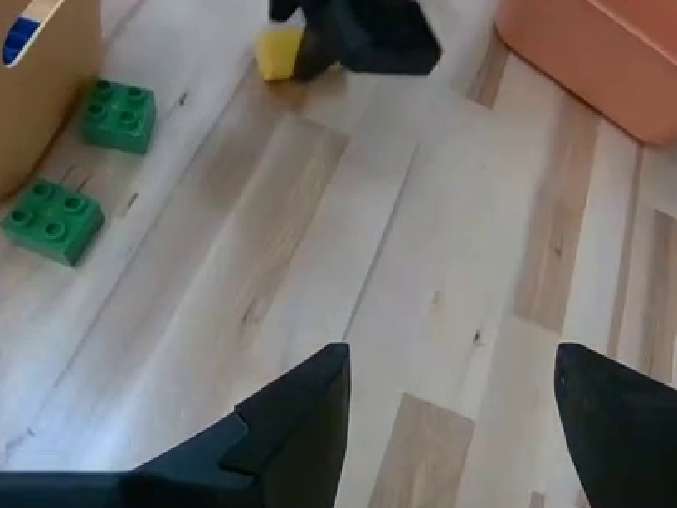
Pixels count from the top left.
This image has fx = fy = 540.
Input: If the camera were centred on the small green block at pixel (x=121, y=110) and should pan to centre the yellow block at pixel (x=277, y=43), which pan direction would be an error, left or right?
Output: Left.
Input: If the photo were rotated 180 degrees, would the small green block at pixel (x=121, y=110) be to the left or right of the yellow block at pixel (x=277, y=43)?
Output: Right.
